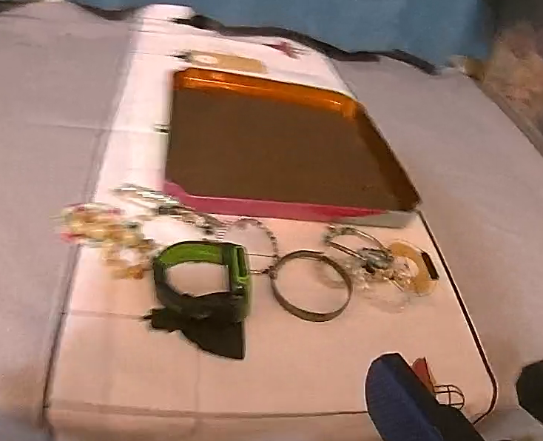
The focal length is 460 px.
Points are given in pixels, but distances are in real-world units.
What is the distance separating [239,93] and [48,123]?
24.5cm

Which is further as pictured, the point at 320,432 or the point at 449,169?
the point at 449,169

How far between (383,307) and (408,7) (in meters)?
0.608

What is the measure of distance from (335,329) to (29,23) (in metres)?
0.671

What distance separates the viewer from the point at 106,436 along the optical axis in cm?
24.0

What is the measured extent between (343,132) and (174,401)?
399mm

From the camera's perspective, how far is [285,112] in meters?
0.560

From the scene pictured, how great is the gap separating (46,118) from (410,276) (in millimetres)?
396

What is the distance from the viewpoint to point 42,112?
44.1 centimetres

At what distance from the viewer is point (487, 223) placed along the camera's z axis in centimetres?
48.5

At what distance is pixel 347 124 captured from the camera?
0.576 metres

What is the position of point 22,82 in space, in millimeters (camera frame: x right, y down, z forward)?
(-298, -174, 480)

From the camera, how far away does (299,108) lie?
576mm

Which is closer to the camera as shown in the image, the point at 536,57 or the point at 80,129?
the point at 80,129

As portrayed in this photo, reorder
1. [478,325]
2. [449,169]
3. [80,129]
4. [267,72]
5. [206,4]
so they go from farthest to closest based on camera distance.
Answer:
[206,4], [267,72], [449,169], [80,129], [478,325]

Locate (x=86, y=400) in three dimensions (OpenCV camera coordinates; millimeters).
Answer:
(-104, 107, 235)

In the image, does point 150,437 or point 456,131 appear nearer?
point 150,437

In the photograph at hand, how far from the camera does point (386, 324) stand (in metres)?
0.340

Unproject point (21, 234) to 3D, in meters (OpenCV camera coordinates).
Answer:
(-0.191, 0.011, 0.312)

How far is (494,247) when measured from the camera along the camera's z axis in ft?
1.484

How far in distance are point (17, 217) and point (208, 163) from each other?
18.9 cm

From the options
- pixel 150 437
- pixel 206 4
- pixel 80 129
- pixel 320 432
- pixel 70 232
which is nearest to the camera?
pixel 150 437

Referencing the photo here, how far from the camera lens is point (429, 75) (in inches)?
32.19
